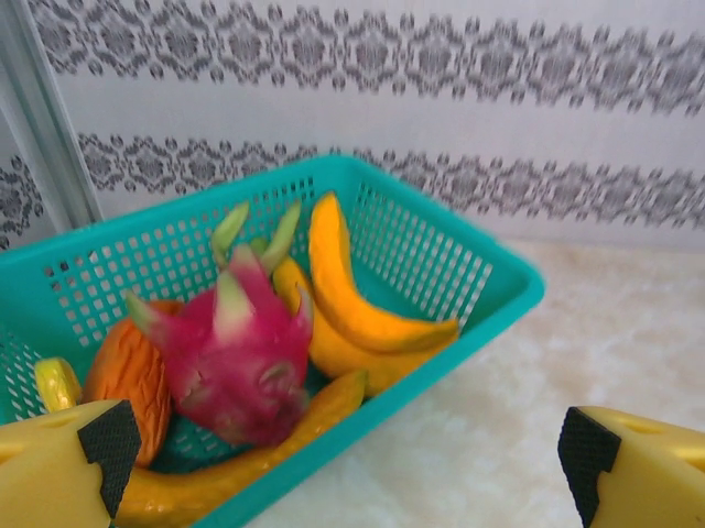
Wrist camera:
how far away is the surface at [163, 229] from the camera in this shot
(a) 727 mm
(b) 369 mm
b
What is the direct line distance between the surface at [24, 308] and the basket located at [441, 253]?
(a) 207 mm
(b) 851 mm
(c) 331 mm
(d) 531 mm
c
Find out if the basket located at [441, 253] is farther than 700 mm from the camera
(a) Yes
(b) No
b
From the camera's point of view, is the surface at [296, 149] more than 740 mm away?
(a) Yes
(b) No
b
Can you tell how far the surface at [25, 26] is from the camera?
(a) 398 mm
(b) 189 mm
a
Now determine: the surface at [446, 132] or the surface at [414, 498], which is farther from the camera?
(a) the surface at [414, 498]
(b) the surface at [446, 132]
b
